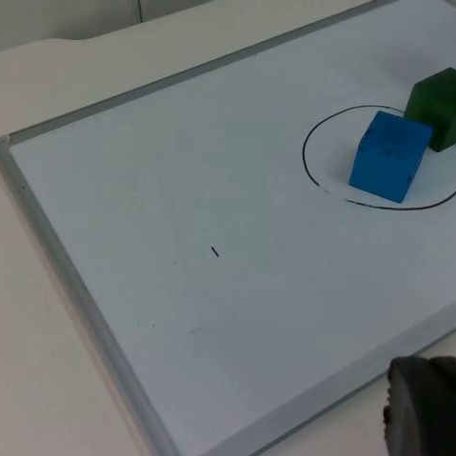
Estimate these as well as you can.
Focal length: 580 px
Find the true width of the blue cube at x=394, y=143. 4.9 centimetres
Ranking the circle and the blue cube at x=394, y=143 by distance from the camera, which comes out farther? The circle
The green cube at x=448, y=102 to the blue cube at x=394, y=143, how far? 7.4 centimetres
